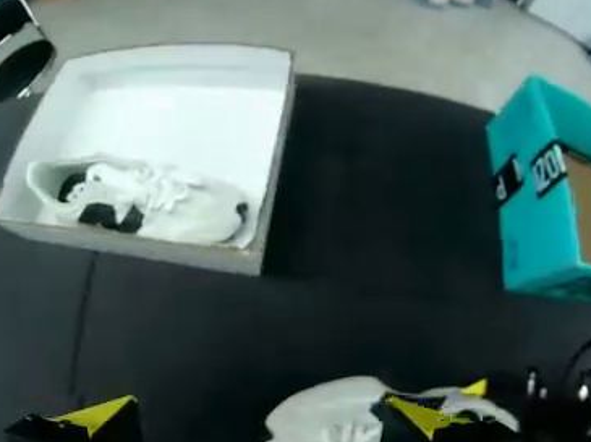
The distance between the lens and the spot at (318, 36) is 159.5 centimeters.
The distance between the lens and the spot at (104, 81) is 49.6 centimeters.
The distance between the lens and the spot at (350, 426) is 29.7 centimeters.
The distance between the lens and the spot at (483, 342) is 40.0 centimeters.
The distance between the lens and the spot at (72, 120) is 48.3 centimeters.
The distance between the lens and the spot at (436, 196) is 46.7 centimeters.
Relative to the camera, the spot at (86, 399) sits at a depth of 34.9 centimeters.
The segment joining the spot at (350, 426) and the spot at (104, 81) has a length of 63.1 centimeters.
